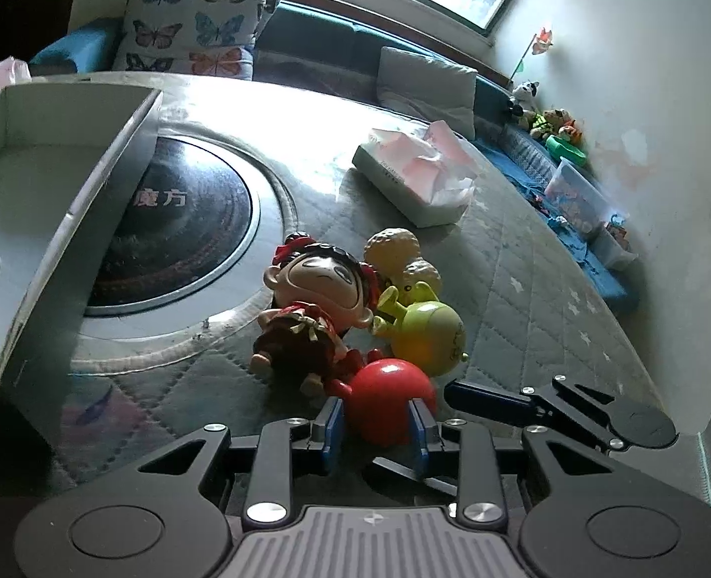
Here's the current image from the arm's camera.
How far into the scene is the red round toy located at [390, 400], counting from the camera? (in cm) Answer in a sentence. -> From the viewpoint of this photo, the red round toy located at [390, 400] is 17.5 cm away.
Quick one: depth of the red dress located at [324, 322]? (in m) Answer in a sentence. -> The range from the camera to the red dress located at [324, 322] is 0.193 m.
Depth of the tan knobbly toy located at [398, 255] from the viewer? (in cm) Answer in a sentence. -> The tan knobbly toy located at [398, 255] is at a depth of 27.3 cm.
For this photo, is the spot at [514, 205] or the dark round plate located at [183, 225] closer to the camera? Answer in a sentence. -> Comparing the spot at [514, 205] with the dark round plate located at [183, 225], the nearer to the camera is the dark round plate located at [183, 225].
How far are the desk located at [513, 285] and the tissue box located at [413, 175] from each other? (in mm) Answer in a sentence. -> The distance from the desk located at [513, 285] to the tissue box located at [413, 175] is 161 mm.
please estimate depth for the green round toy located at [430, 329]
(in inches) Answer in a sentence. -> The green round toy located at [430, 329] is at a depth of 8.6 in.
